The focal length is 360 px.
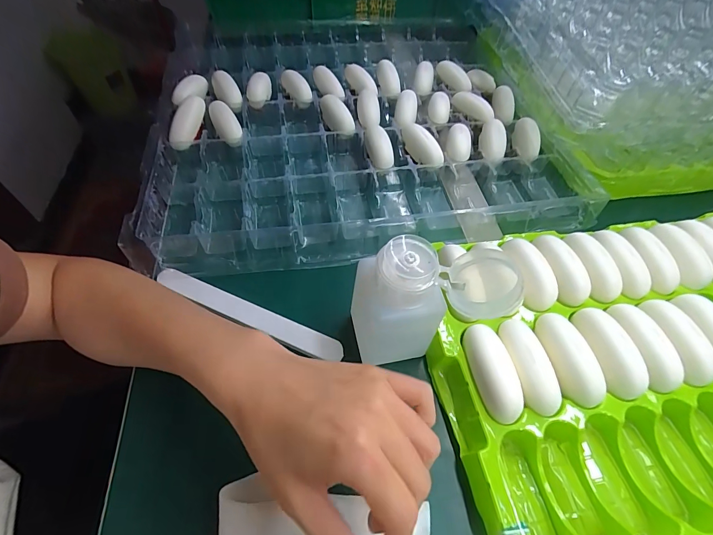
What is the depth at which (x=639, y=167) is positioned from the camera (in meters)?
0.390

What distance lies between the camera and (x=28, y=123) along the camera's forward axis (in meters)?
1.254

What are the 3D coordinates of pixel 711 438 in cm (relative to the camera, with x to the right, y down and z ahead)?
(26.4, 12.7, 26.6)

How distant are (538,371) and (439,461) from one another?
0.301ft

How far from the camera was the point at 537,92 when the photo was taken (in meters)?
0.393

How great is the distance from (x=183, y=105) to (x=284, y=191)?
0.537 feet

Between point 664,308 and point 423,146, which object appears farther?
point 423,146

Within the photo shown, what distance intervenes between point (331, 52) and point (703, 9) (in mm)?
440

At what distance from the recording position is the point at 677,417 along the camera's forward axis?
261mm

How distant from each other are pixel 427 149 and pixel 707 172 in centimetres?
33.0

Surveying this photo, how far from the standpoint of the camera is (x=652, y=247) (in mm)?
313

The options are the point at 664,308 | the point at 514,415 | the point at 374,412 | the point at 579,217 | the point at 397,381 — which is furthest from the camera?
the point at 579,217

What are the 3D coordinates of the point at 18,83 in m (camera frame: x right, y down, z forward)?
(-1.137, -0.619, 1.211)

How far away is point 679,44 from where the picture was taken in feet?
1.138

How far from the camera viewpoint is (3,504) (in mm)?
268

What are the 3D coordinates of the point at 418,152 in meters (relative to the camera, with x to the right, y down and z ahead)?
(0.069, -0.128, 0.397)

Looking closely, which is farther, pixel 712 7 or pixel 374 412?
pixel 712 7

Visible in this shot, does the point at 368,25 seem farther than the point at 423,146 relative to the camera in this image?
Yes

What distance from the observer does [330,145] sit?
429mm

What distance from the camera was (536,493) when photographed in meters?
0.236

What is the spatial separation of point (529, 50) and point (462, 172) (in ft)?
0.460

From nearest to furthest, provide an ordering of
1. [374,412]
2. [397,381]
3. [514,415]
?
1. [374,412]
2. [397,381]
3. [514,415]

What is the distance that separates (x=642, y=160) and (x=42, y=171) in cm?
173.2
